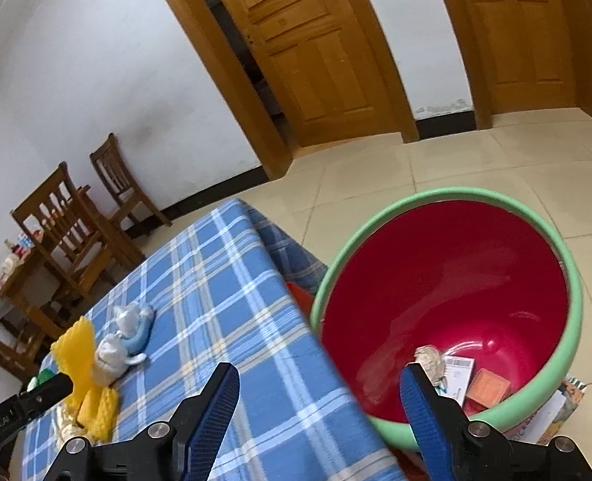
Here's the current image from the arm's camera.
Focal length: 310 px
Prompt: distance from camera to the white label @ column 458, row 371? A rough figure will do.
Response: 36 cm

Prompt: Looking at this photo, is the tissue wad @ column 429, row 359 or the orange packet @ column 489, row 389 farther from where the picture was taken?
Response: the tissue wad

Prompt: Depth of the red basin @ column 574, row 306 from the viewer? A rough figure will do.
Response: 14 cm

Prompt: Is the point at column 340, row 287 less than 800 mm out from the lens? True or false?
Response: true

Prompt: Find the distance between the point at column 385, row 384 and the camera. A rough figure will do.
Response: 35 cm

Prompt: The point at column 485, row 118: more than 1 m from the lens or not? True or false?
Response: true

